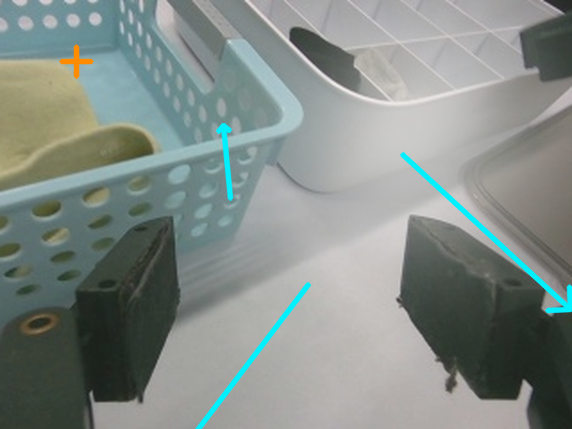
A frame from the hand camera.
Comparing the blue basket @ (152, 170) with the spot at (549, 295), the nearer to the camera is the blue basket @ (152, 170).
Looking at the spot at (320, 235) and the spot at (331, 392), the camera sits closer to the spot at (331, 392).
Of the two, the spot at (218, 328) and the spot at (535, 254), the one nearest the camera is the spot at (218, 328).
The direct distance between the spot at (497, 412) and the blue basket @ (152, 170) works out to 20 cm.
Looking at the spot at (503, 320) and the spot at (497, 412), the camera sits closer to the spot at (503, 320).
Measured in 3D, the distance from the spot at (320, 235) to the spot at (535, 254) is 16 cm.
